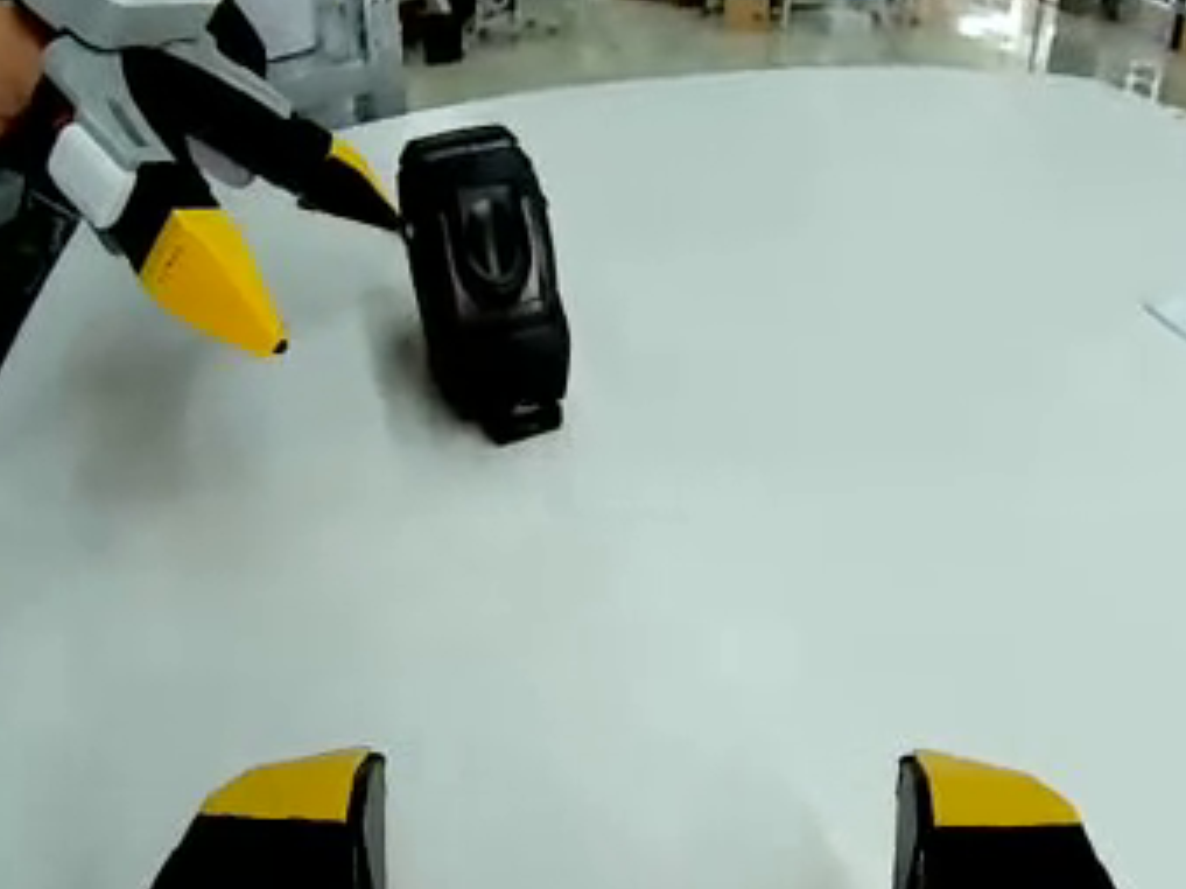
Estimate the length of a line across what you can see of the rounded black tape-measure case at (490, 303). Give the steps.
True size ≈ 10.5 cm
Opposite edges: (459, 130), (515, 440)
Size in the image = √((515 − 459)² + (440 − 130)²) = 315 px
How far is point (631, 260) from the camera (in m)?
0.333
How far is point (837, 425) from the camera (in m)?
0.248
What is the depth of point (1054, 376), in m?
0.273
